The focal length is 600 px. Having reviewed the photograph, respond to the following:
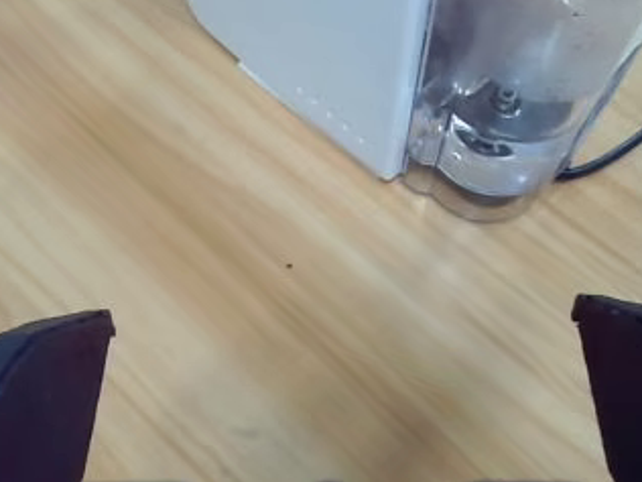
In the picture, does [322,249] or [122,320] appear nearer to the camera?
[122,320]

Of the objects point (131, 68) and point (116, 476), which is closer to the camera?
point (116, 476)

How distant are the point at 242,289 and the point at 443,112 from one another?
0.131 meters

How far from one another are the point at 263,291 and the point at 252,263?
0.018 metres

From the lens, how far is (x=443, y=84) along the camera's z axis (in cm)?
28.0

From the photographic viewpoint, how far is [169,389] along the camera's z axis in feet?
0.946

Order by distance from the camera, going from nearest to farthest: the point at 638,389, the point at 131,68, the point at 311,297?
the point at 638,389, the point at 311,297, the point at 131,68

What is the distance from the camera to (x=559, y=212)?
33.8 centimetres

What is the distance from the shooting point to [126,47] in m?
0.402

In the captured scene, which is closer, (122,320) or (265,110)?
(122,320)

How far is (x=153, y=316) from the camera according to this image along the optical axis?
1.013ft

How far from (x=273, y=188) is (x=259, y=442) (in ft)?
0.472

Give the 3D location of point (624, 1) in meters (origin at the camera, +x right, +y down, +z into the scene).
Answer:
(0.100, -0.078, 0.214)

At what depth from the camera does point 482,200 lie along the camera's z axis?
12.61 inches

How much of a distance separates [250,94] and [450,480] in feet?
0.820

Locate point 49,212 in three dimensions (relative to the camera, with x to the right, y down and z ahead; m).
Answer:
(-0.149, -0.015, 0.341)

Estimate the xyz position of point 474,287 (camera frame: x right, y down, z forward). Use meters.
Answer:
(0.080, 0.024, 0.315)

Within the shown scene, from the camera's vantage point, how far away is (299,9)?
0.309 meters

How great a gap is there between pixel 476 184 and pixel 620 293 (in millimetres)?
95

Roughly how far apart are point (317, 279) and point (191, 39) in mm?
186

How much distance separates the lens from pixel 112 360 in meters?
0.297

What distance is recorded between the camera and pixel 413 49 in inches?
10.60

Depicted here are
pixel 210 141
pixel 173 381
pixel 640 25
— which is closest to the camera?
pixel 640 25
